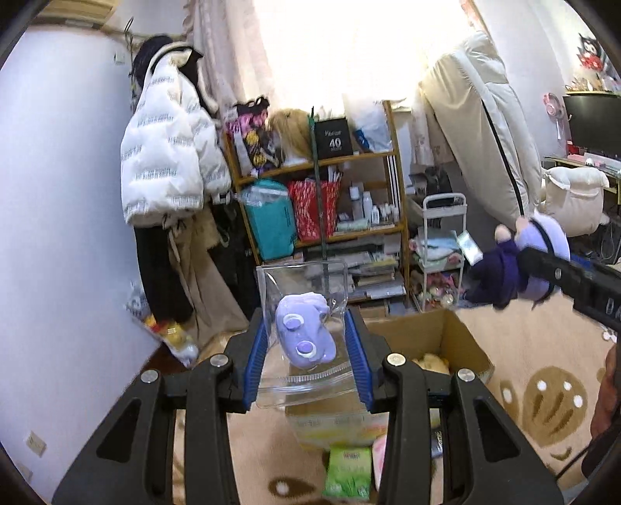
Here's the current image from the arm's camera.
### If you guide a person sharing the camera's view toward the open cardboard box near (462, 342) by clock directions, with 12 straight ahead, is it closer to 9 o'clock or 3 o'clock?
3 o'clock

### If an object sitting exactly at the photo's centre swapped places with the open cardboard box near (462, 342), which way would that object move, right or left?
right

